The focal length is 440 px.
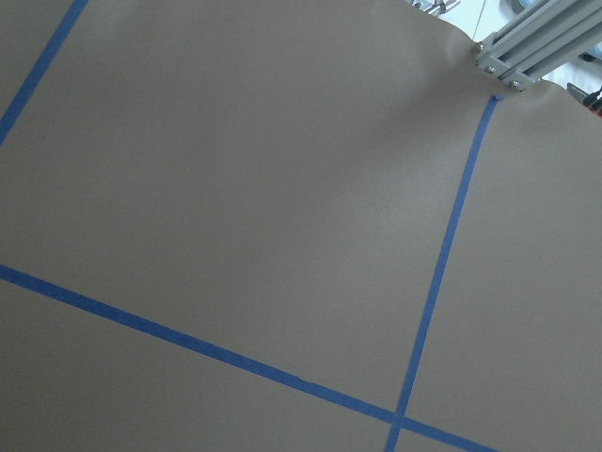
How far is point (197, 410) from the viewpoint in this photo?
13.83 inches

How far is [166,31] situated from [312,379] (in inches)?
13.16

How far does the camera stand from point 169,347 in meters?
0.35

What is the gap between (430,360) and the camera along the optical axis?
412mm

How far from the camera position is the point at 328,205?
40.9 centimetres

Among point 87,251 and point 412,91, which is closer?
point 87,251

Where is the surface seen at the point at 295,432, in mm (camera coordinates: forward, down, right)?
(369, 172, -5)

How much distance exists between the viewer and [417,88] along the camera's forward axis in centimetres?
45.4

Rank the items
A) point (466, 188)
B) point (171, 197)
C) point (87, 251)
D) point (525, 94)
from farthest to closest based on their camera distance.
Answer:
point (525, 94)
point (466, 188)
point (171, 197)
point (87, 251)

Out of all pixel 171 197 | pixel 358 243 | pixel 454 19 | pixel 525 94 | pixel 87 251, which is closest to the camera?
pixel 87 251

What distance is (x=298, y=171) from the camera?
40.6 centimetres

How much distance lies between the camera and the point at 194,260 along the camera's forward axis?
36.9 centimetres

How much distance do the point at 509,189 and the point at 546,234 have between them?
2.48 inches

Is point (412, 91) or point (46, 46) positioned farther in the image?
point (412, 91)

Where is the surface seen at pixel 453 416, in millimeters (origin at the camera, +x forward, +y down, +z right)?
(410, 176, 143)

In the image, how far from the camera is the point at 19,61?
1.165ft

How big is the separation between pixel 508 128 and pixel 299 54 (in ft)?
0.79

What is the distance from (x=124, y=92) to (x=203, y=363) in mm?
238

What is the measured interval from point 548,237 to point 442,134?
0.16 m

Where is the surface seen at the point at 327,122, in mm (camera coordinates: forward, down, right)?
(421, -102, 25)

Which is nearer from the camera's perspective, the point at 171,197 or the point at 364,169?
the point at 171,197

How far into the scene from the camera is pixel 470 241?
444 millimetres

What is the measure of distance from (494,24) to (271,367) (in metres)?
0.57
